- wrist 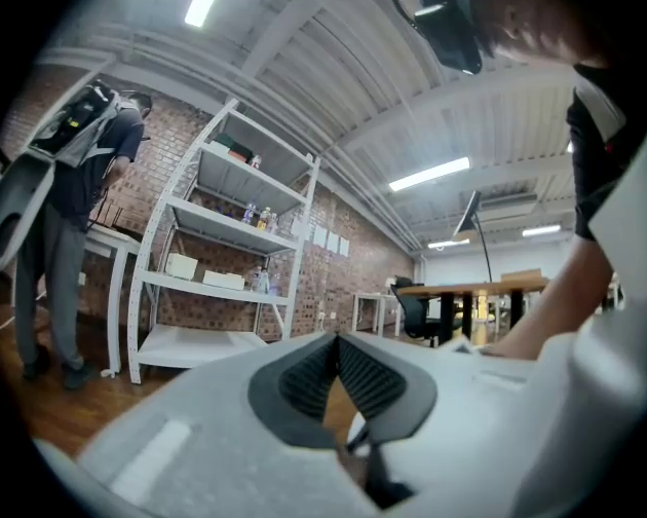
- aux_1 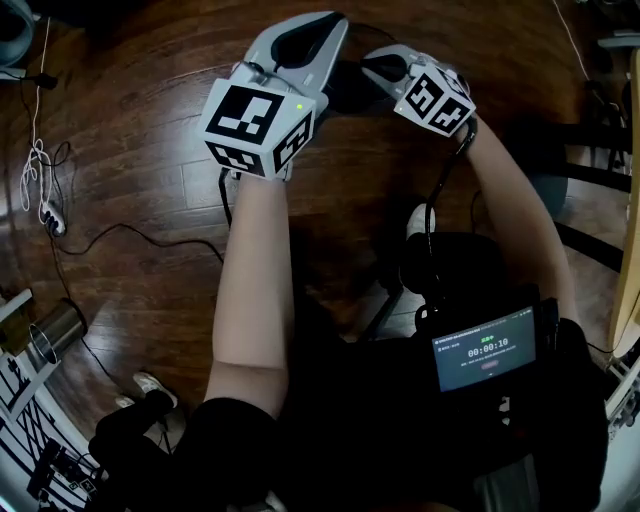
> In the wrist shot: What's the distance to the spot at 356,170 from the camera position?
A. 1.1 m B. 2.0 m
B
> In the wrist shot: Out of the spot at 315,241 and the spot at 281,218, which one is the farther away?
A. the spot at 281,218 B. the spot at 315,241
B
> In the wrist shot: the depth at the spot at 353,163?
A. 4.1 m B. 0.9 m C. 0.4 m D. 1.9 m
D
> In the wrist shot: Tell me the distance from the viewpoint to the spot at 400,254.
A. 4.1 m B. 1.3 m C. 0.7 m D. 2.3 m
A
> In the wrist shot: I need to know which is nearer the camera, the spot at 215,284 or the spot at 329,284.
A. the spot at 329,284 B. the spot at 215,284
B
